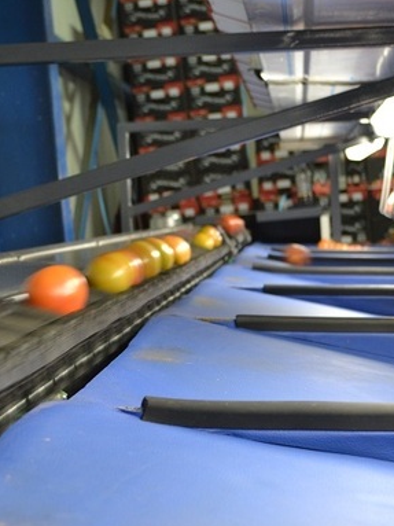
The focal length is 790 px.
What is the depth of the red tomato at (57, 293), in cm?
173.8
